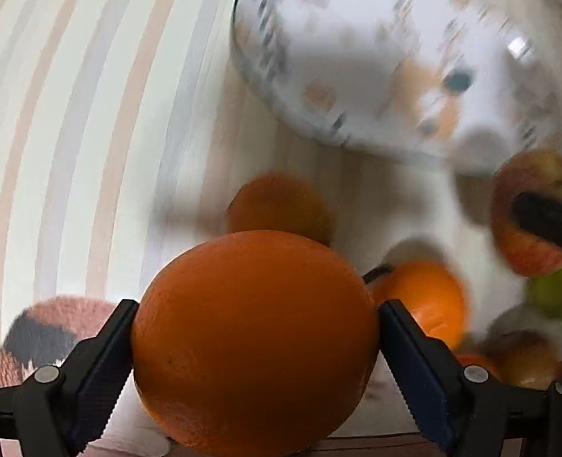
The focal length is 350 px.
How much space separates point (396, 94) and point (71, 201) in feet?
0.708

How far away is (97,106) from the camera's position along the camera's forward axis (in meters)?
0.184

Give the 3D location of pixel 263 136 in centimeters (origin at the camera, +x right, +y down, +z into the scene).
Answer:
(-1.0, -5.4, 19.9)

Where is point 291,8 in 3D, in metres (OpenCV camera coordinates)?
(0.009, -0.146, 0.198)

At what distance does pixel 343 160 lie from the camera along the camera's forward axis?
0.678ft

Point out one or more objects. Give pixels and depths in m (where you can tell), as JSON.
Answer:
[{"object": "blurred plate", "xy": [314, 10], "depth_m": 0.201}, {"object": "apple", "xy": [523, 248]}]

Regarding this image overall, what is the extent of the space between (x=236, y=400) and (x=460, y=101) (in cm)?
23.7

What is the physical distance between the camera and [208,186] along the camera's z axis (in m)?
0.193

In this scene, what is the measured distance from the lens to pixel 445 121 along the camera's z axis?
21.1 cm

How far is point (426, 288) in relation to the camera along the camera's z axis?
16.4cm

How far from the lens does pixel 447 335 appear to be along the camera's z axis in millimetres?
163

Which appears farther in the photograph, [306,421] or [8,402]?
[306,421]

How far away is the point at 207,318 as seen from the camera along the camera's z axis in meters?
0.083

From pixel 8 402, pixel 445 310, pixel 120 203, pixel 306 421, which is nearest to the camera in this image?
pixel 8 402

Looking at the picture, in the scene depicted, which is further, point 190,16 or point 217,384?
point 190,16

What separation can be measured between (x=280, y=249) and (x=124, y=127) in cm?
14.5

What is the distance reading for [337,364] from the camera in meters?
0.087

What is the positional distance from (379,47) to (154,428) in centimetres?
29.0
